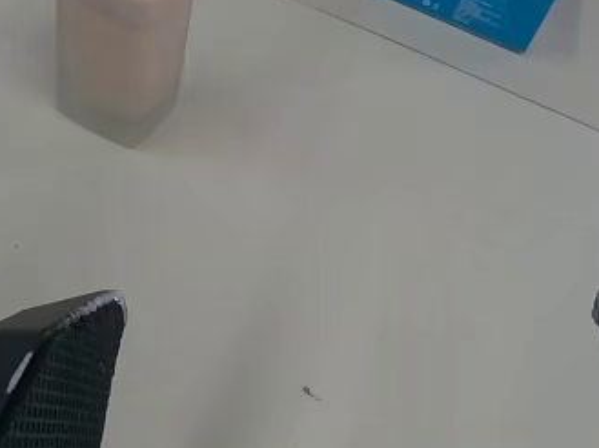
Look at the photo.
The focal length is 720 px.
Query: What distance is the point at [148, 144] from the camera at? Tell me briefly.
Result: Roughly 25.3 cm from the viewpoint.
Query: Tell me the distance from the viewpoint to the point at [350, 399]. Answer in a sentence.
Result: It's roughly 21.1 cm from the lens.
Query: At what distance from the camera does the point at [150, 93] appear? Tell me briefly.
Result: Approximately 23.8 cm.
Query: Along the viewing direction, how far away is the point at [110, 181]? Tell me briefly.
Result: Around 24.0 cm.
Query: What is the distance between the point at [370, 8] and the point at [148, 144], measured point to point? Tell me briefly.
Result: Somewhere around 14.5 cm.
